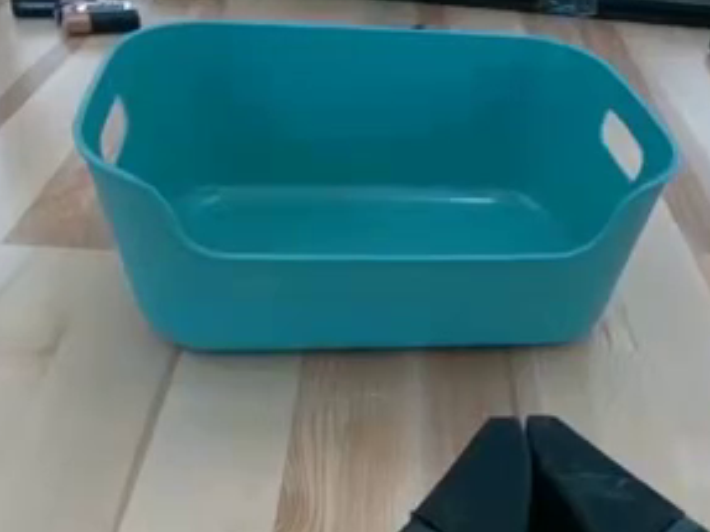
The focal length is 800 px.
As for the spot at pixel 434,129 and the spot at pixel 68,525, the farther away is the spot at pixel 434,129.
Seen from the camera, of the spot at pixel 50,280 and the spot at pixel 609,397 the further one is the spot at pixel 50,280.
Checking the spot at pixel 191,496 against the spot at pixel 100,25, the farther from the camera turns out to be the spot at pixel 100,25.
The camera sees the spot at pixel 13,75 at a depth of 0.503 m.
